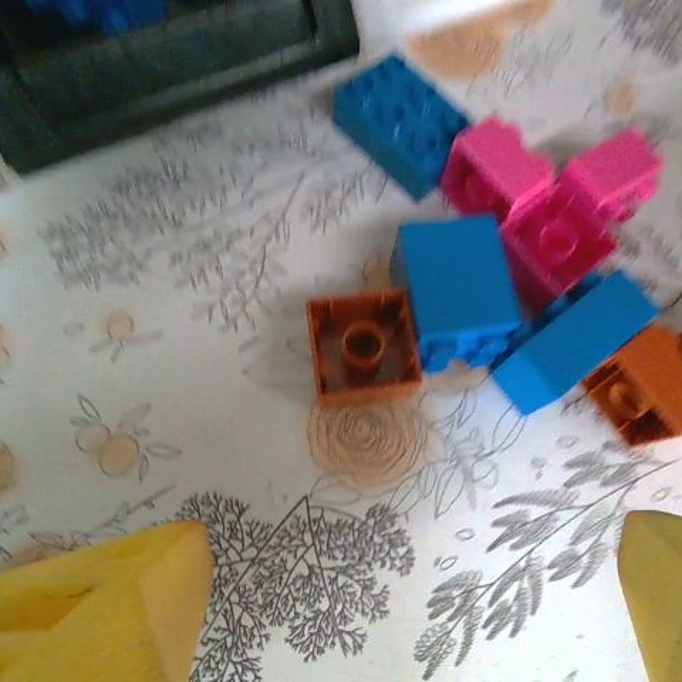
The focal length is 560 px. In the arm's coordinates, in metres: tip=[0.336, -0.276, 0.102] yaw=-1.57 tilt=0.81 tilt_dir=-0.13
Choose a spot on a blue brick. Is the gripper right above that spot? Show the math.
Blue brick: at (456, 291)
Going straight down, the gripper lands at: (377, 545)
Gap right in the image ≈ 0.021 m
Gap up in the image ≈ 0.072 m
Image right, in the arm's axes = (cos(yaw), sin(yaw)) = (cos(-1.57), sin(-1.57)) = (0.001, -1.000)
Image up, in the arm's axes = (-sin(yaw), cos(yaw)) = (1.000, 0.001)
Move = gap right * image right + gap up * image up = 0.021 * (0.001, -1.000) + 0.072 * (1.000, 0.001) = (0.072, -0.021) m
Target = tip + move = (0.336, -0.276) + (0.072, -0.021) = (0.408, -0.297) m
Distance to move = sqrt(0.072^2 + (-0.021)^2) = 0.075 m
Lined up (within 0.02 m)? 0.075 >= 0.02, so no
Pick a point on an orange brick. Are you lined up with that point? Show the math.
Orange brick: at (360, 343)
Going straight down, the gripper lands at: (377, 545)
Gap right in the image ≈ -0.007 m
Gap up in the image ≈ 0.060 m
Image right, in the arm's axes = (cos(yaw), sin(yaw)) = (cos(-1.57), sin(-1.57)) = (0.001, -1.000)
Image up, in the arm's axes = (-sin(yaw), cos(yaw)) = (1.000, 0.001)
Move = gap right * image right + gap up * image up = -0.007 * (0.001, -1.000) + 0.060 * (1.000, 0.001) = (0.060, 0.007) m
Target = tip + move = (0.336, -0.276) + (0.060, 0.007) = (0.396, -0.269) m
Distance to move = sqrt(0.060^2 + 0.007^2) = 0.060 m
Lined up (within 0.02 m)? 0.060 >= 0.02, so no
